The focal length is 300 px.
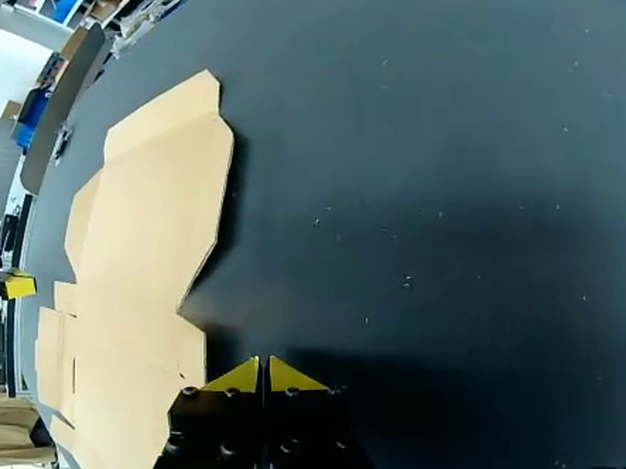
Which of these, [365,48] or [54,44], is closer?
[365,48]

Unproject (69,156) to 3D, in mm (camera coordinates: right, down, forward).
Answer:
(-440, -159, 403)

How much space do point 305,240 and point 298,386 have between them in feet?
0.22

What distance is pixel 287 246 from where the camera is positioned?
0.14 m

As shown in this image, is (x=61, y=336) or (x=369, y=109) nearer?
(x=369, y=109)

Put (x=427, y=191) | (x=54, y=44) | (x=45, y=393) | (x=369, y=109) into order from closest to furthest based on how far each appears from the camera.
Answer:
(x=427, y=191) < (x=369, y=109) < (x=45, y=393) < (x=54, y=44)

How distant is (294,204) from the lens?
14.2cm

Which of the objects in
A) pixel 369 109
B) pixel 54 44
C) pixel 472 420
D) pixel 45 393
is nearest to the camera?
pixel 472 420

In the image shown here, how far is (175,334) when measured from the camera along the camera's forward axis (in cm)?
15.6

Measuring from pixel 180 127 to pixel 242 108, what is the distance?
0.218ft

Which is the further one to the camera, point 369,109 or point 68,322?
point 68,322

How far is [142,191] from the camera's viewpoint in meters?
0.21

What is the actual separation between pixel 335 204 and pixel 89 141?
429mm

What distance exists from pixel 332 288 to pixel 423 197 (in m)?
0.05

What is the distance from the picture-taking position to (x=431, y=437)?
0.285 feet

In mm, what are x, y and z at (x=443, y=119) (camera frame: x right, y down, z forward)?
(60, -52, 118)

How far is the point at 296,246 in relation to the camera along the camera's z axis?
0.446ft

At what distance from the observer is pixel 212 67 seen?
21.5cm

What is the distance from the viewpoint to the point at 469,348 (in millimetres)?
92

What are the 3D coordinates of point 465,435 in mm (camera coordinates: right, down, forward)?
(61, 72, 81)

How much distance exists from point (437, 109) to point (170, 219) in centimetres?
17.3

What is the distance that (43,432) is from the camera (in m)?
1.05

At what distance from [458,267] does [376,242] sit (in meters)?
0.04
